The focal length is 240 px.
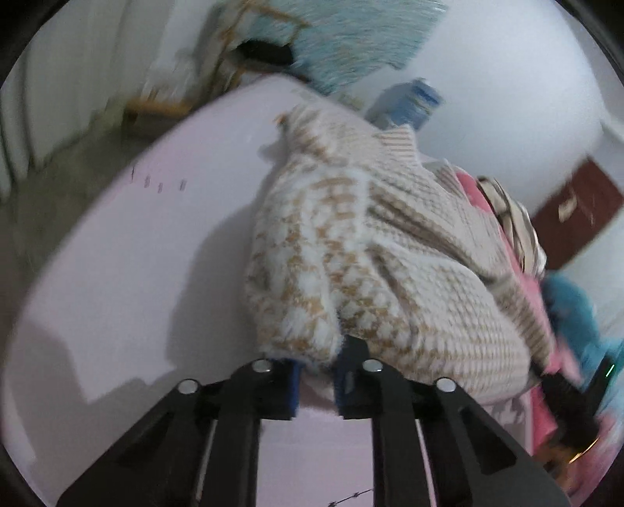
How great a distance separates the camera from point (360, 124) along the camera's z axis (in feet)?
1.592

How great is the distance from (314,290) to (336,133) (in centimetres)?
24.1

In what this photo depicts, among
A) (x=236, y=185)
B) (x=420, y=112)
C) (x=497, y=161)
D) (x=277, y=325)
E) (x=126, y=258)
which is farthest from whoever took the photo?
(x=497, y=161)

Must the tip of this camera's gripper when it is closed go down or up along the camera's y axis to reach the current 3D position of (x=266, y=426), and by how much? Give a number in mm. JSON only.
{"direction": "down", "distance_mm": 55}

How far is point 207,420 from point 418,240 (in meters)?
0.267

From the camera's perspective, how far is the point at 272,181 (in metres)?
0.219

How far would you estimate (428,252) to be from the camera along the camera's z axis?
0.256m

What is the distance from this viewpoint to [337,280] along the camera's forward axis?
0.425 ft

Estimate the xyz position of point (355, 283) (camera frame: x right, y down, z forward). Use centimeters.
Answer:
(2.4, 1.2, 12.9)

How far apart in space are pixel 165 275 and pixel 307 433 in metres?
0.127

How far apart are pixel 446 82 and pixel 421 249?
1.821 metres

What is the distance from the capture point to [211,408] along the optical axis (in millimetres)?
64

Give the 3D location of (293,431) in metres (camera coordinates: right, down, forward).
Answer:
(-0.011, 0.096, 0.111)

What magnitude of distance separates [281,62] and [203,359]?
1.265m

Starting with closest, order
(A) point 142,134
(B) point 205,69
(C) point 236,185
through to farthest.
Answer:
(C) point 236,185
(A) point 142,134
(B) point 205,69

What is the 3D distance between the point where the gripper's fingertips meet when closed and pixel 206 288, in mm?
69

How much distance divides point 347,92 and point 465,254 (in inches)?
64.51

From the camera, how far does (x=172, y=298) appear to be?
0.126 m

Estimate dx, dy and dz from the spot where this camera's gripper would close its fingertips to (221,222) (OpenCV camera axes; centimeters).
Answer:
(-6.7, -6.4, 3.7)

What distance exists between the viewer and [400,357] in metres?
0.119

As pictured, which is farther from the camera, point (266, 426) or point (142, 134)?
point (142, 134)

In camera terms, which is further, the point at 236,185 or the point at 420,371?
the point at 236,185

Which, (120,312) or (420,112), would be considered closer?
(120,312)

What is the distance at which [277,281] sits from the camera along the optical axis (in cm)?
10.9

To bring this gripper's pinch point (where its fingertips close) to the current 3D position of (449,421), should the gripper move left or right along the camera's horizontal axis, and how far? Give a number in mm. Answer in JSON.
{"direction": "right", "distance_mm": 40}

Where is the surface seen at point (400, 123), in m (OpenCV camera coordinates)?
(0.607, -0.949, 1.367)

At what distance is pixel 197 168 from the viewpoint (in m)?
0.181
